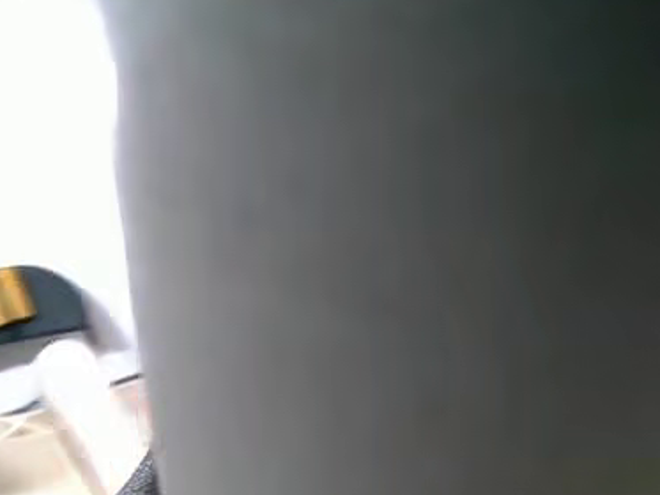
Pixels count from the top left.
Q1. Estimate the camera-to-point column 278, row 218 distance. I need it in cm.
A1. 4.8

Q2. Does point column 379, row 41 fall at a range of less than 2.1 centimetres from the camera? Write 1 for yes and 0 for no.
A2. 0

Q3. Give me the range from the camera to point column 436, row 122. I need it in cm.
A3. 4.4

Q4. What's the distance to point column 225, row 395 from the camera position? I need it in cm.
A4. 5.3

